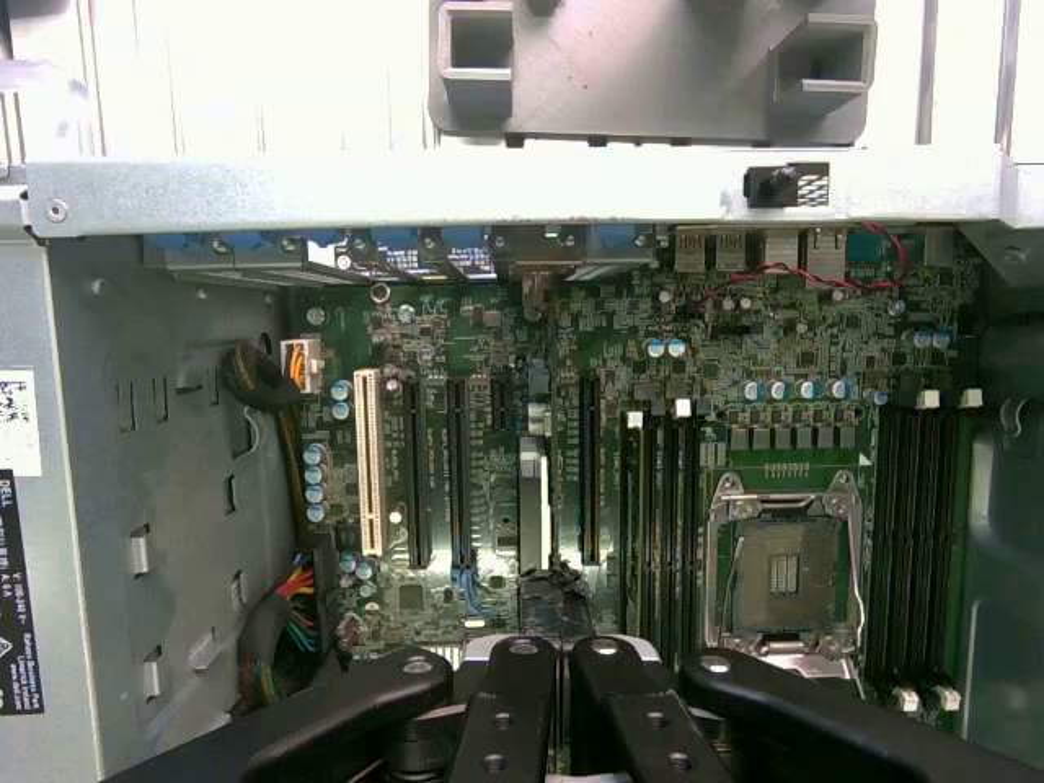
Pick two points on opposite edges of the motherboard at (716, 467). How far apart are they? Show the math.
True size ≈ 31.0 cm
Endpoints: (304, 460), (958, 472)
Apparent size = √((958 − 304)² + (472 − 460)²) = 654 px
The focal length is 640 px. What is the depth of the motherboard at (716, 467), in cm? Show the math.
Depth = focal length × true size / apparent size = 640 × 31.0 / 654 = 30.3 cm
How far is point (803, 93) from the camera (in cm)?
27.1
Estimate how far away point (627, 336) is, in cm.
29.9
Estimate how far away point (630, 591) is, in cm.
31.1
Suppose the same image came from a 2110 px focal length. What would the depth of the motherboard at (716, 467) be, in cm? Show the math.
Depth = focal length × true size / apparent size = 2110 × 31.0 / 654 = 100.0 cm
